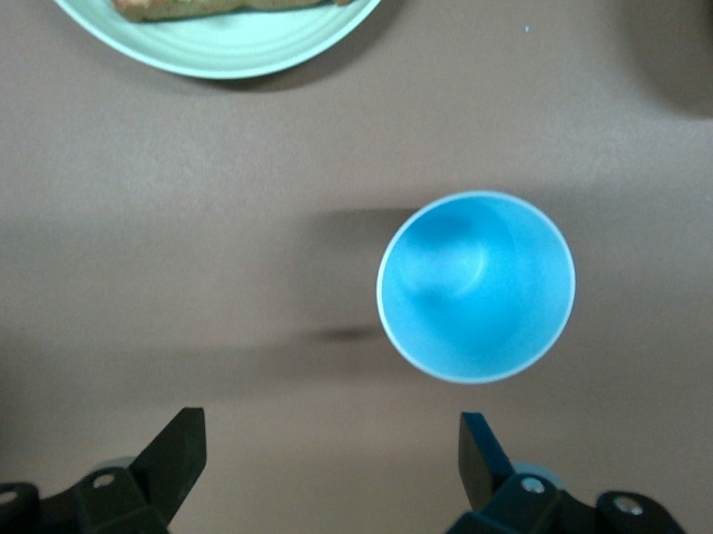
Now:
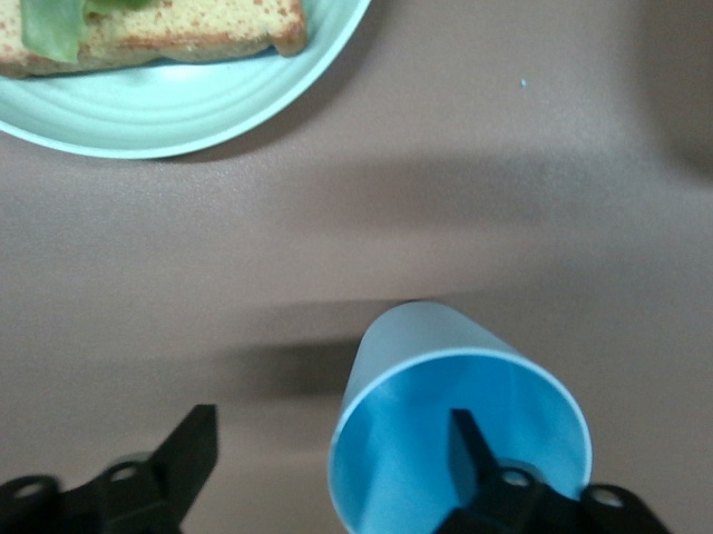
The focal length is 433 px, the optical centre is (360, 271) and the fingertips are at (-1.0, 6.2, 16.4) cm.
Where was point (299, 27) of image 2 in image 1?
out of view
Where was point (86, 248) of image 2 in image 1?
[176, 156]
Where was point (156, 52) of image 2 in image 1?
[242, 0]
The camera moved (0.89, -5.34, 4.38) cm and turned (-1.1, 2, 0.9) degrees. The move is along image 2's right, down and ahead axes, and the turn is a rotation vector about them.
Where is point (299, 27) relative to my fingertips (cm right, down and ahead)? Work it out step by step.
Same point in image 1: out of view, so can't triangulate
Depth ≈ 15.2 cm
Right of the camera = (x - centre x) × depth / focal length = (299 - 360) × 15.2 / 433 = -2.1 cm
Down from the camera = (y - centre y) × depth / focal length = (27 - 271) × 15.2 / 433 = -8.6 cm
Offset = (right, down, depth) - fingertips = (-2.1, -8.6, 15.2) - (-1.0, 6.2, 16.4) = (-1.1, -14.8, -1.2) cm
Would closing now pinch that exact spot? no
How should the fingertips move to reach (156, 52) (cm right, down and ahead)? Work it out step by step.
Same point in image 1: (242, 0)
Lens distortion: small
Without the rotation = (242, 0) rotated by (1.1, -2, -0.9) degrees = (220, -13)
Shift in y = -13 - 52 = -65 px
Pixels from centre = -13 - 271 = -284 px
Depth = (focal length × move down - pixels from centre × move ahead) / shift = (433 × (-5.34) - (-284) × 4.38) / (-65) = (-2312.22 - (-1243.92)) / (-65) = -1068.3 / (-65) = 16.4 cm
Right of the camera ≈ -7.8 cm
Down from the camera ≈ -8.4 cm
Offset = (right, down, depth) - fingertips = (-7.8, -8.4, 16.4) - (-1.0, 6.2, 16.4) = (-6.8, -14.6, 0.0) cm
Would closing now pinch that exact spot? no
